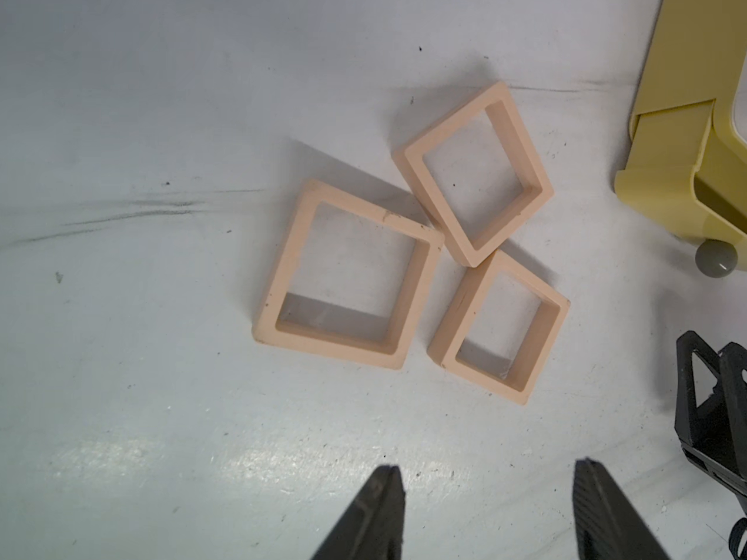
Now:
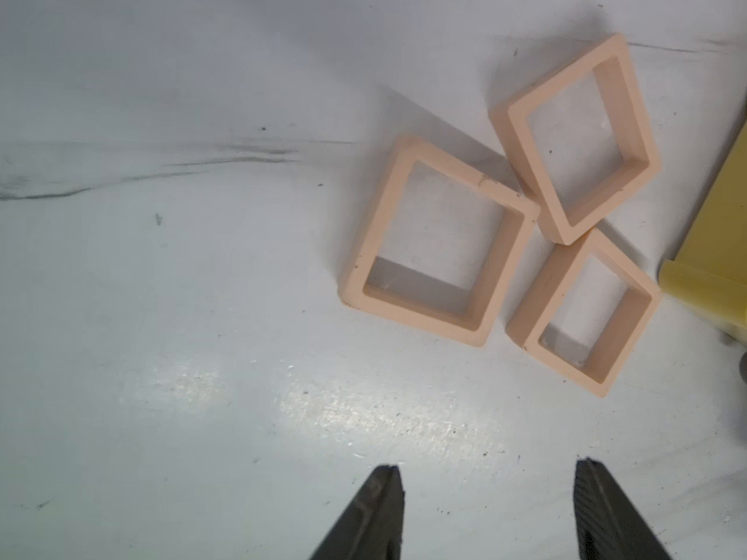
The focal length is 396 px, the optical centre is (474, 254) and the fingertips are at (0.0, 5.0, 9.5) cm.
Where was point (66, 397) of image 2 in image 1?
out of view
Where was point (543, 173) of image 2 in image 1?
[444, 204]
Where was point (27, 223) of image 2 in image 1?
out of view
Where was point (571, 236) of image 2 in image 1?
[476, 259]
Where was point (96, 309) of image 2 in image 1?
out of view
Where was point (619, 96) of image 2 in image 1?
[509, 133]
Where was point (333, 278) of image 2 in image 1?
[246, 318]
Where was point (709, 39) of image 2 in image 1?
[587, 80]
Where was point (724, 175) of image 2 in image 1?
[614, 194]
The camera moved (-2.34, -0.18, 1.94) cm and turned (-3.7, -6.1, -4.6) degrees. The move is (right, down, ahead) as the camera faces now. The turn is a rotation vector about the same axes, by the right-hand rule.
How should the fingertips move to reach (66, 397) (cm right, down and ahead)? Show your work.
Same point in image 1: out of view, so can't triangulate
Depth by eye: about 14.1 cm
Right of the camera: about -14.6 cm
Down from the camera: about 4.8 cm
From the fingertips = (right, down, depth) - fingertips = (-14.6, 4.8, 14.1) - (0.0, 5.0, 9.5) = (-14.6, -0.2, 4.6) cm
Would closing now pinch that exact spot? no
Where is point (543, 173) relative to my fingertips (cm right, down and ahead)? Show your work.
Same point in image 1: (444, 204)
Lens distortion: small
Corrected for the turn = (444, 204) rotated by (3.7, 6.1, 4.6) degrees = (491, 177)
Disparity in x = 491 - 543 = -52 px
Pixels from centre = 491 - 474 = 17 px
Depth = (focal length * move right - pixels from centre * move ahead) / disparity = (396 * (-2.34) - 17 * 1.94) / (-52) = (-926.64 - 32.98) / (-52) = -959.62 / (-52) = 18.5 cm
Right of the camera: about 3.2 cm
Down from the camera: about -3.6 cm
From the fingertips = (right, down, depth) - fingertips = (3.2, -3.6, 18.5) - (0.0, 5.0, 9.5) = (3.2, -8.6, 9.0) cm
Would closing now pinch that exact spot? no
